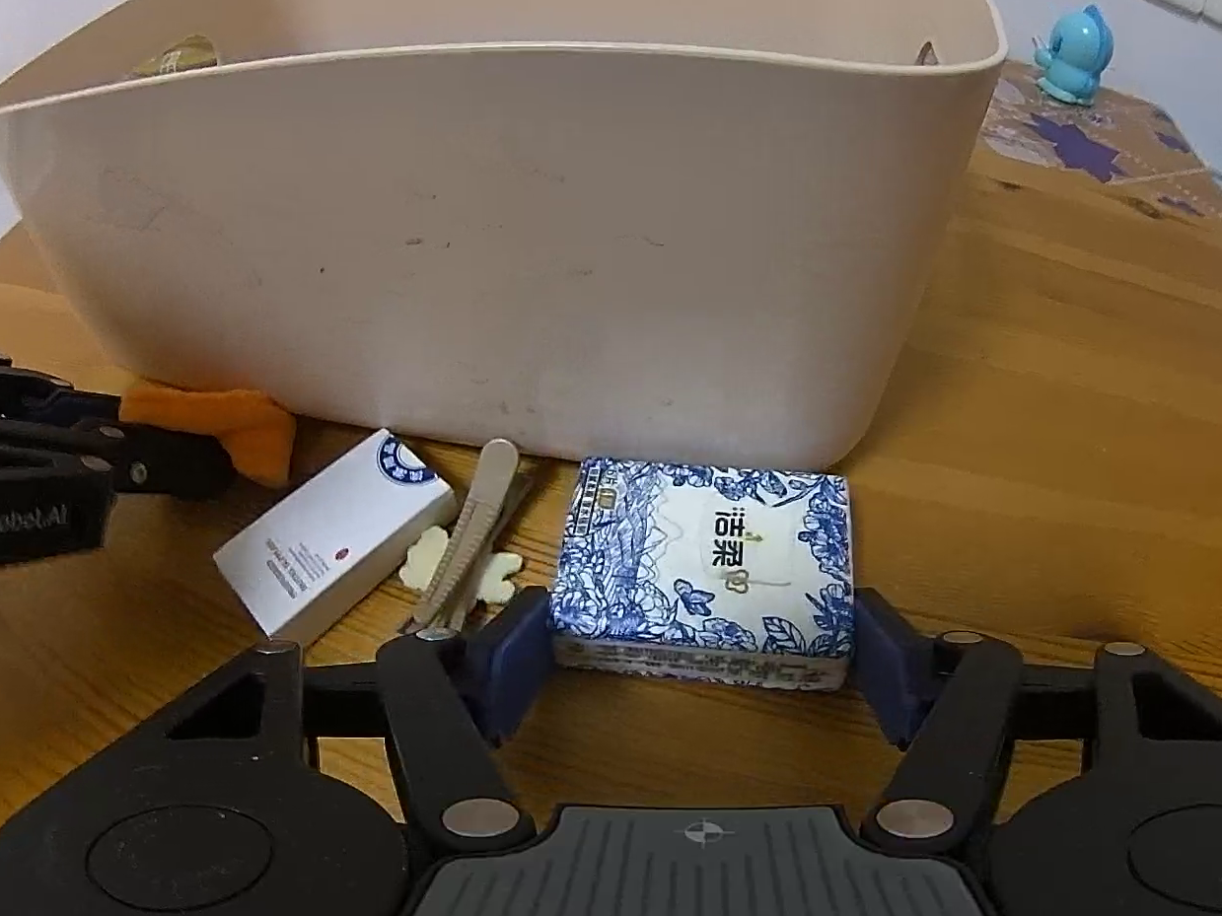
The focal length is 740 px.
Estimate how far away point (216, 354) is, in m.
0.169
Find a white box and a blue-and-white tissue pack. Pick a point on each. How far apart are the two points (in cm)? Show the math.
White box: at (338, 535), depth ≈ 15.7 cm
Blue-and-white tissue pack: at (707, 560), depth ≈ 13.9 cm
Gap across the image ≈ 8.6 cm
Depth gap = 15.7 − 13.9 = 1.8 cm
Distance = √(gap across the image² + depth gap²) = √(8.6² + 1.8²) = 8.8 cm
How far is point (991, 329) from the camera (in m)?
0.240
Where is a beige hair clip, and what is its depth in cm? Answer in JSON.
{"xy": [471, 530], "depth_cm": 16.6}
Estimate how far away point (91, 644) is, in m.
0.143
